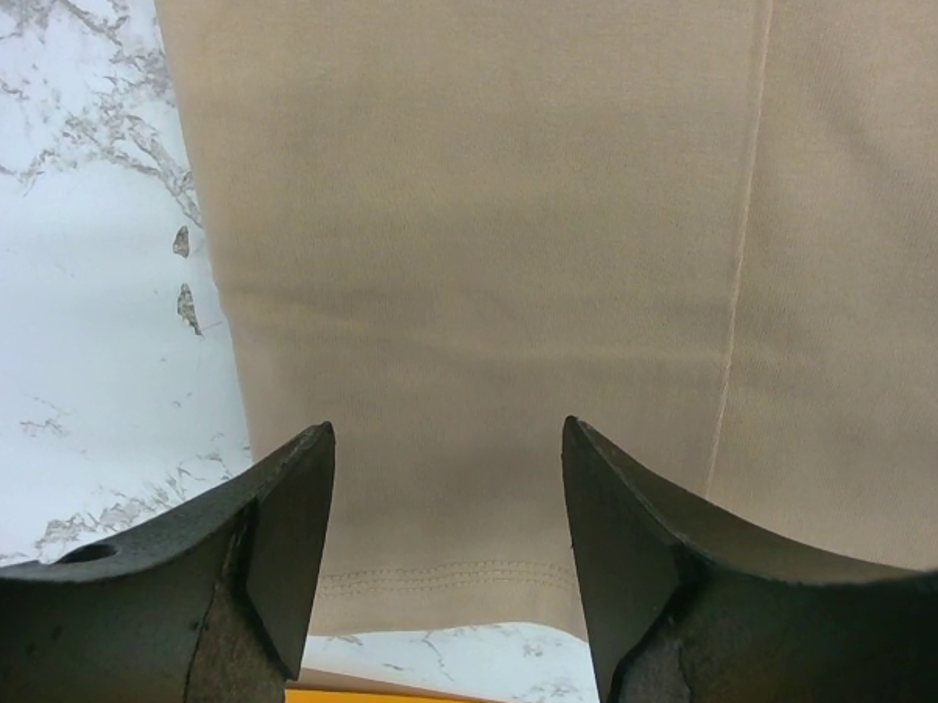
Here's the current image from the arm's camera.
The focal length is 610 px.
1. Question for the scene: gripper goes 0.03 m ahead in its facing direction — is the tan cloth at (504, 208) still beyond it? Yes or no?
yes
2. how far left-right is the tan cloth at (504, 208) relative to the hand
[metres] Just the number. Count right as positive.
0.014
